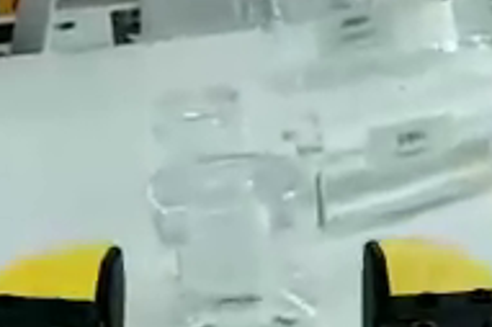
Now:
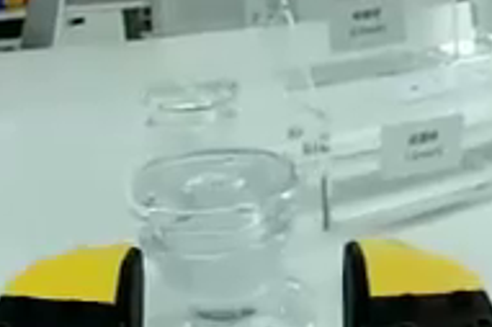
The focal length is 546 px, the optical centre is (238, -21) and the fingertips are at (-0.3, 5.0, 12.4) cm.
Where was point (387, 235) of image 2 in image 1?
[389, 231]
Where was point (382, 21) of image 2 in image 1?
[370, 27]
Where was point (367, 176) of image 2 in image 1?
[357, 174]
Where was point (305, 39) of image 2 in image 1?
[296, 45]
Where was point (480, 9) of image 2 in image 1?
[463, 11]
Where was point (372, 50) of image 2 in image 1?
[360, 53]
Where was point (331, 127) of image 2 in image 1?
[324, 129]
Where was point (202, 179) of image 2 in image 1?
[218, 181]
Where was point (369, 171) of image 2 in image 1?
[360, 169]
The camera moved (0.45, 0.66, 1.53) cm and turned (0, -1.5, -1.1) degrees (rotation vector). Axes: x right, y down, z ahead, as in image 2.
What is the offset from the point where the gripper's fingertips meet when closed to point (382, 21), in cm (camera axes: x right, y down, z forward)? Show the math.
In image 1: (370, 27)
Lens distortion: small
Corrected for the turn = (370, 27) rotated by (0, 1.5, 1.1) degrees = (384, 30)
Shift in y = 30 - 21 = 9 px, too small to triangulate
Estimated depth ≈ 30.9 cm
Right of the camera ≈ 8.4 cm
Down from the camera ≈ 2.4 cm
Offset = (right, down, depth) - fingertips = (8.4, 2.4, 30.9) - (-0.3, 5.0, 12.4) = (8.7, -2.6, 18.5) cm
Would closing now pinch that exact spot? no
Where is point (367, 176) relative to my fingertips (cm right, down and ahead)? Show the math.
In image 1: (357, 174)
Lens distortion: too large to triangulate
Estimated depth ≈ 25.2 cm
Right of the camera ≈ 6.3 cm
Down from the camera ≈ 9.7 cm
Offset = (right, down, depth) - fingertips = (6.3, 9.7, 25.2) - (-0.3, 5.0, 12.4) = (6.6, 4.7, 12.8) cm
Would closing now pinch that exact spot? no
